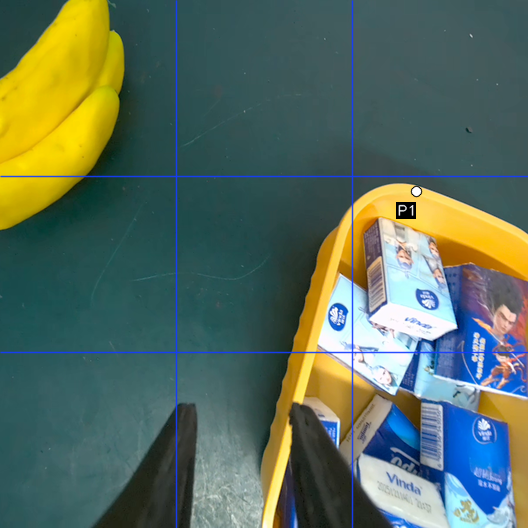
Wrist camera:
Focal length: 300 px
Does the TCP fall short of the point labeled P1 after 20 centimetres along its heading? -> No.
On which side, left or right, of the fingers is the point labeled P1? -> Right.
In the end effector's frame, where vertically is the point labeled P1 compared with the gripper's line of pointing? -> Up: 3.6 centimetres.
